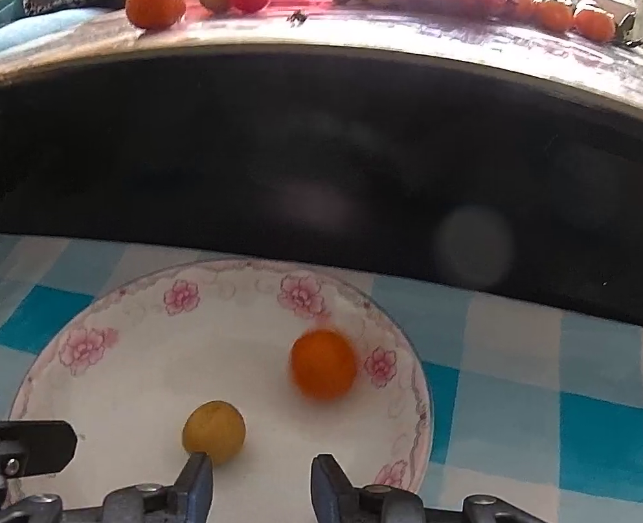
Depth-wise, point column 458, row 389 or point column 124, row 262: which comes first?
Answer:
point column 458, row 389
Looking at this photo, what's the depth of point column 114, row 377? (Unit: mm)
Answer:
223
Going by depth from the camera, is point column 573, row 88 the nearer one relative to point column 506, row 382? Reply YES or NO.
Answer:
YES
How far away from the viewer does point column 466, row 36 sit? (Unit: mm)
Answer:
247
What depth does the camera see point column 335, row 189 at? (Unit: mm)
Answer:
257
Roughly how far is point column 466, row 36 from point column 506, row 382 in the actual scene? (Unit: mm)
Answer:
190
